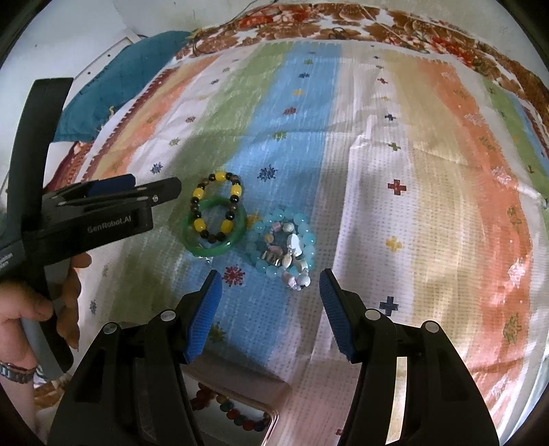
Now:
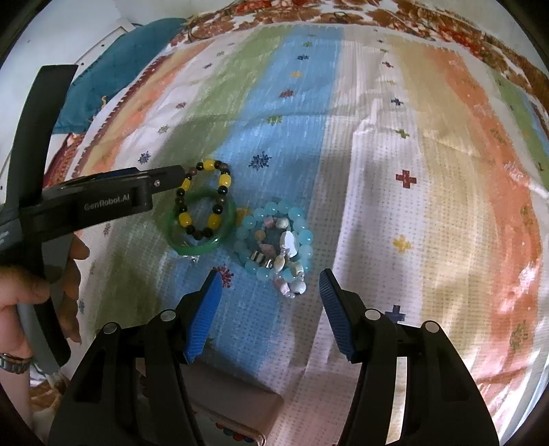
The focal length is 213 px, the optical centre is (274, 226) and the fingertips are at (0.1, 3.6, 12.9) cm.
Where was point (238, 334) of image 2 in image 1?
[249, 327]
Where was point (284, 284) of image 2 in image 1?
[291, 278]
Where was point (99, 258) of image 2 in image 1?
[112, 260]
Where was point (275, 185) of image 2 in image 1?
[281, 194]
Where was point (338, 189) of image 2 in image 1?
[336, 197]
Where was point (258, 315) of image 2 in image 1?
[268, 308]
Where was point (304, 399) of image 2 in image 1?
[310, 386]
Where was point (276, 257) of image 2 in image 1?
[283, 256]
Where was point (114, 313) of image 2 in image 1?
[127, 311]
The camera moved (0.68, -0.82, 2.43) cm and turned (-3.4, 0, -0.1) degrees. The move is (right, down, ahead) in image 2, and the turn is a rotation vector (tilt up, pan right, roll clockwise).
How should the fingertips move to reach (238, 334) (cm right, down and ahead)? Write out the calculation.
Match in image 1: (249, 327)
Lens distortion: too large to triangulate
Estimated depth ≈ 15.2 cm
Right of the camera ≈ -2.9 cm
Down from the camera ≈ 8.7 cm
From the fingertips = (right, down, depth) − fingertips = (-2.9, 8.7, 15.2) − (0.1, 3.6, 12.9) = (-3.0, 5.1, 2.3) cm
Would the fingertips close on that exact spot? no
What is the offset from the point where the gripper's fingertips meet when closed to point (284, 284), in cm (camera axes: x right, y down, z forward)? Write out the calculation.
Match in image 1: (291, 278)
Lens distortion: small
Corrected for the turn = (291, 278) rotated by (3.4, 0, 0.1) degrees = (291, 265)
Parallax in y = 265 − 284 = -19 px
Pixels from centre = 265 − 226 = 39 px
Depth = (focal length × move down − pixels from centre × move ahead) ÷ parallax = (213 × (-0.82) − 39 × 2.43) ÷ (-19) = (-174.66 − 94.77) ÷ (-19) = -269.43 ÷ (-19) = 14.2 cm
Right of the camera = (x − centre x) × depth ÷ focal length = (284 − 274) × 14.2 ÷ 213 = 0.7 cm
Down from the camera = (y − centre y) × depth ÷ focal length = (284 − 226) × 14.2 ÷ 213 = 3.9 cm
From the fingertips = (right, down, depth) − fingertips = (0.7, 3.9, 14.2) − (0.1, 3.6, 12.9) = (0.6, 0.3, 1.3) cm
Would the fingertips close on that exact spot? maybe
